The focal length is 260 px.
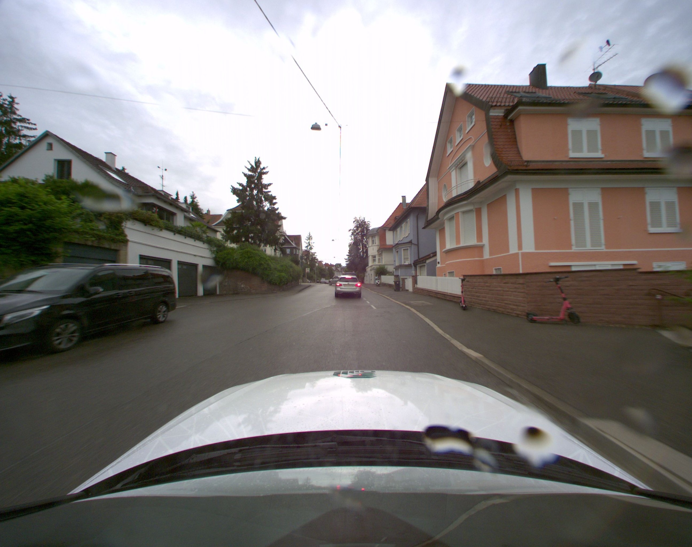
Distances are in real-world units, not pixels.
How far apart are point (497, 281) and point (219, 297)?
17521 mm

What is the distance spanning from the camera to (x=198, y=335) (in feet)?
21.6

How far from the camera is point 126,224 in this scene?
13.1 m

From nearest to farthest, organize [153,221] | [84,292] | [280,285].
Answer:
[84,292] < [153,221] < [280,285]

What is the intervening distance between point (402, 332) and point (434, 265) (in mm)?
17517

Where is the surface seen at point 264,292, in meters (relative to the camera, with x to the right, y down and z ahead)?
(-7.39, 1.77, 22.16)

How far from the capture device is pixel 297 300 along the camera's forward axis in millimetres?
15693

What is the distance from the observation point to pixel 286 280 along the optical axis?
76.3 feet

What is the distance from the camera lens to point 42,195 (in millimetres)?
8613

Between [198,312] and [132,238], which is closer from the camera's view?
[198,312]

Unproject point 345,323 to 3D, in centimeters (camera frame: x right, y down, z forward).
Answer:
(-16, 158, 796)

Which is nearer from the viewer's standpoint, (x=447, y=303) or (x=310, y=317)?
(x=310, y=317)

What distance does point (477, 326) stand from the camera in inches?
269

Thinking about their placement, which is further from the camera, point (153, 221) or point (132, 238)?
point (153, 221)

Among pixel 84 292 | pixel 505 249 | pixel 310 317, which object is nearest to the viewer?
pixel 84 292

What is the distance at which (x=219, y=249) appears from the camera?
22844 mm

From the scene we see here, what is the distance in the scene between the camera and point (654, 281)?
6101 mm

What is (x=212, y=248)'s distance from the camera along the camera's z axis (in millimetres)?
21645

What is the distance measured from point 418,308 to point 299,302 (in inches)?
262

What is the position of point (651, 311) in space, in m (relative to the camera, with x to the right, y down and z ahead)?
(7.10, 0.92, 6.11)

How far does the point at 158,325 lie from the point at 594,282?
41.7ft

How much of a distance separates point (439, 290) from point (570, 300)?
7.91 m

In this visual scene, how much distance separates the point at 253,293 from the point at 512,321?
774 inches
